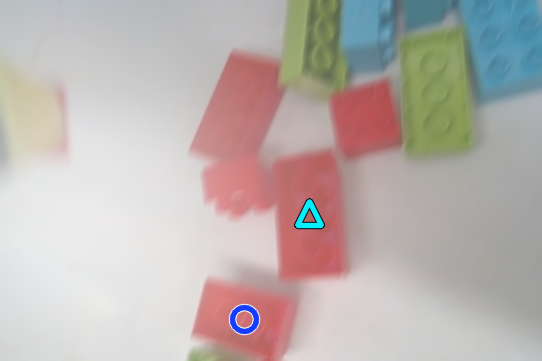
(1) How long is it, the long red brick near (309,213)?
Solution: 0.062m
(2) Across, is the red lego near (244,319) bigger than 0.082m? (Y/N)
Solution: N
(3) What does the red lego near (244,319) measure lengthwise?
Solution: 0.051m
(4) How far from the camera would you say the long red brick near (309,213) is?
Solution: 0.218m
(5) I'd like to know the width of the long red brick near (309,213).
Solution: 0.034m
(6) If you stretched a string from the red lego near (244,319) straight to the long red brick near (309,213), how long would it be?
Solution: 0.063m
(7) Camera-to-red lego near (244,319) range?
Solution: 0.221m
